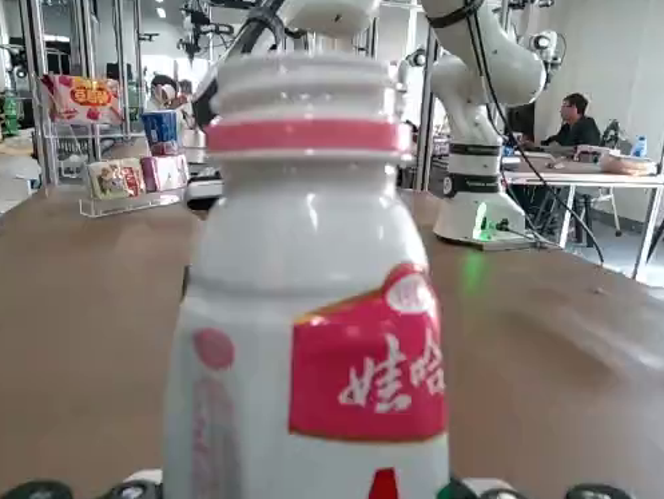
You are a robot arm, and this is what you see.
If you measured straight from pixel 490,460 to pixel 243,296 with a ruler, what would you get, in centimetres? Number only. 38.8
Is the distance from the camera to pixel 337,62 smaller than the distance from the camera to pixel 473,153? Yes.
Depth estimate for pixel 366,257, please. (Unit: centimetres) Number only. 8.8
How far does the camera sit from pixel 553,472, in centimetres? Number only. 39.6
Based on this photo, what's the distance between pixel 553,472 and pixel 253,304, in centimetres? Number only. 40.1
